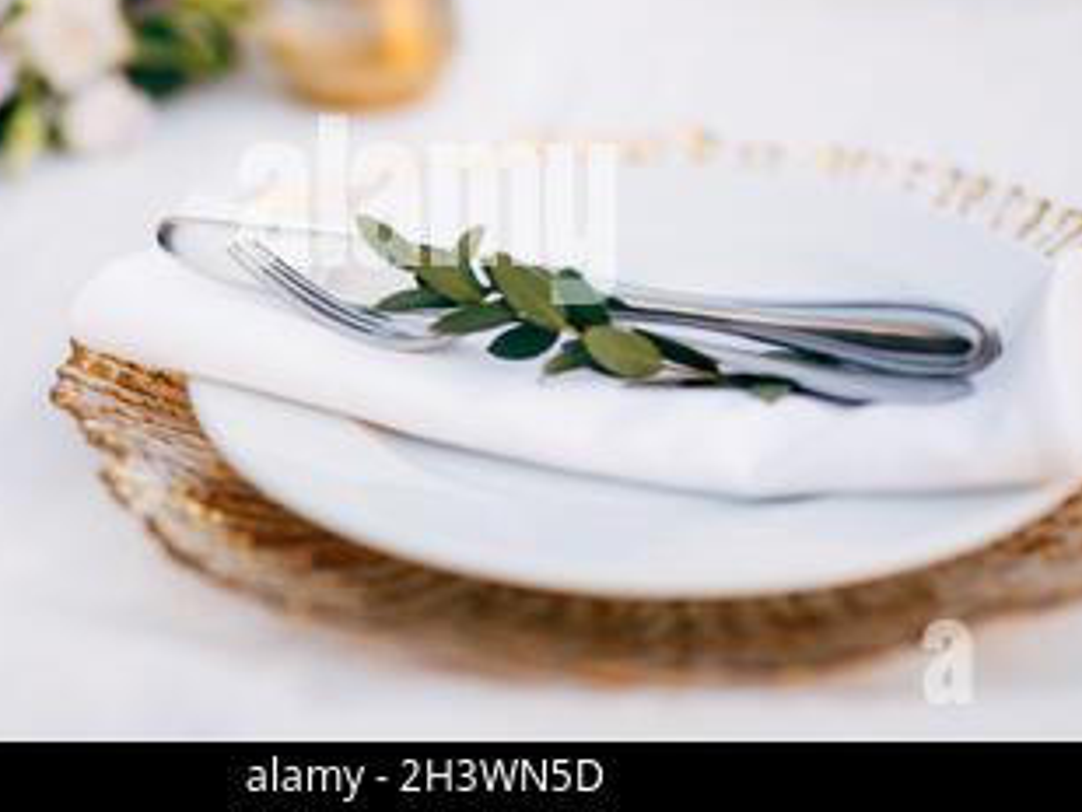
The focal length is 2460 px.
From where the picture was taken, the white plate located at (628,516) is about 59 centimetres away.
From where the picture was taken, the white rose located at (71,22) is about 87 centimetres away.
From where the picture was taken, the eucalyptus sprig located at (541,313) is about 65 centimetres away.
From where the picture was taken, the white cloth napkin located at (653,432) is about 61 centimetres away.
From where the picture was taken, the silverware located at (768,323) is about 65 centimetres away.
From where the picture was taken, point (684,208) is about 74 centimetres away.
